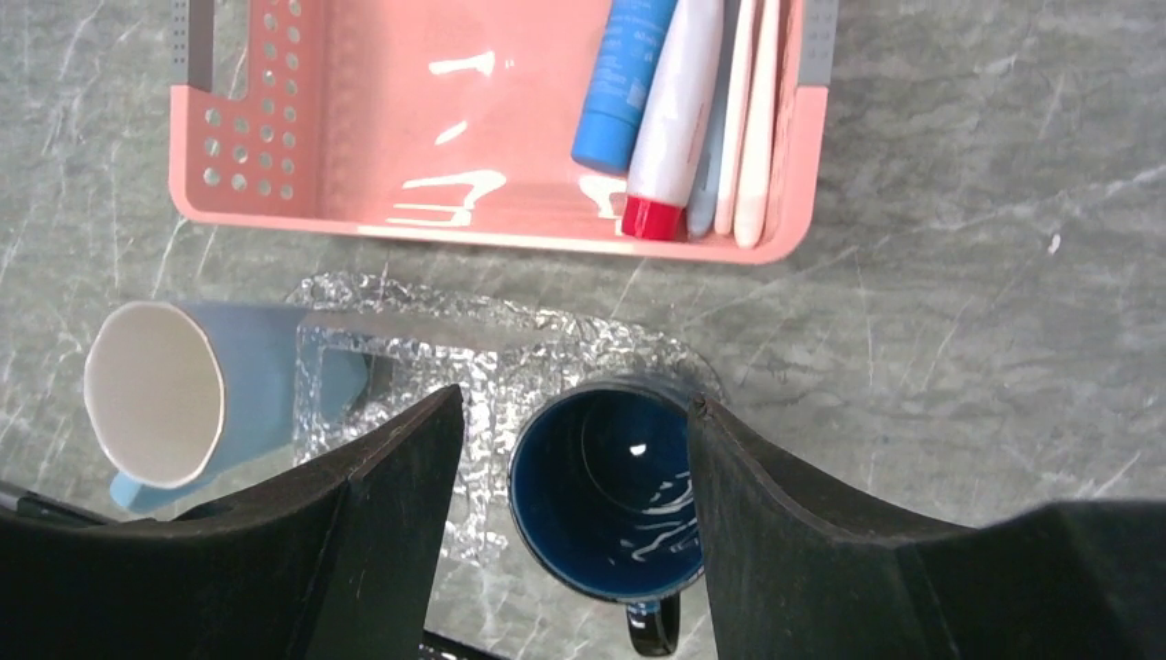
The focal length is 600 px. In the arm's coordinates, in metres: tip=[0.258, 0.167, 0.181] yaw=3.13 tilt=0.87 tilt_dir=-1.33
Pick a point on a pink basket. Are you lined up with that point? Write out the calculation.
Pink basket: at (395, 136)
Going straight down, the gripper lands at: (678, 352)
Gap right in the image: about -0.164 m
Gap up in the image: about 0.122 m
Image right, in the arm's axes = (cos(yaw), sin(yaw)) = (cos(3.13), sin(3.13)) = (-1.000, 0.012)
Image up, in the arm's axes = (-sin(yaw), cos(yaw)) = (-0.012, -1.000)
Move = gap right * image right + gap up * image up = -0.164 * (-1.000, 0.012) + 0.122 * (-0.012, -1.000) = (0.163, -0.124) m
Goal = tip + move = (0.258, 0.167) + (0.163, -0.124) = (0.421, 0.043) m
Length of the move = sqrt(0.163^2 + (-0.124)^2) = 0.205 m
Lined up (within 0.02 m)? 0.205 >= 0.02, so no
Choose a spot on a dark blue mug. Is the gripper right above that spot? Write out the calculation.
Dark blue mug: at (601, 484)
Going straight down, the gripper lands at: (678, 352)
Gap right in the image: about -0.038 m
Gap up in the image: about -0.069 m
Image right, in the arm's axes = (cos(yaw), sin(yaw)) = (cos(3.13), sin(3.13)) = (-1.000, 0.012)
Image up, in the arm's axes = (-sin(yaw), cos(yaw)) = (-0.012, -1.000)
Move = gap right * image right + gap up * image up = -0.038 * (-1.000, 0.012) + (-0.069) * (-0.012, -1.000) = (0.039, 0.069) m
Goal = tip + move = (0.258, 0.167) + (0.039, 0.069) = (0.297, 0.236) m
Length of the move = sqrt(0.039^2 + 0.069^2) = 0.079 m
Lined up (within 0.02 m)? 0.079 >= 0.02, so no
